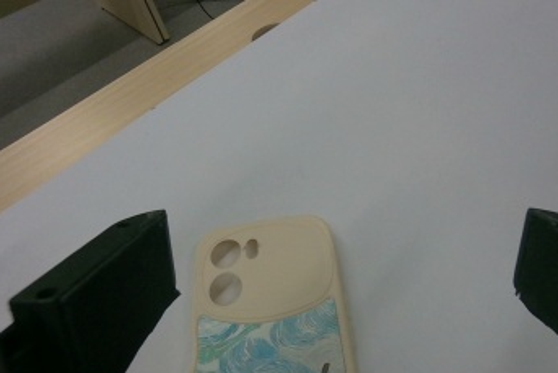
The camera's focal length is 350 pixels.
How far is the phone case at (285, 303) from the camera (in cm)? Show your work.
Real span ~ 8.3 cm
Opposite edges: (194, 303), (344, 303)
Apparent span = 344 - 194 = 150 px
Distance = focal length * real span / apparent span = 350 * 8.3 / 150 = 19.4 cm
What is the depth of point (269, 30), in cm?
38.0
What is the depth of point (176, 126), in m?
0.283
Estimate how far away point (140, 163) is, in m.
0.264
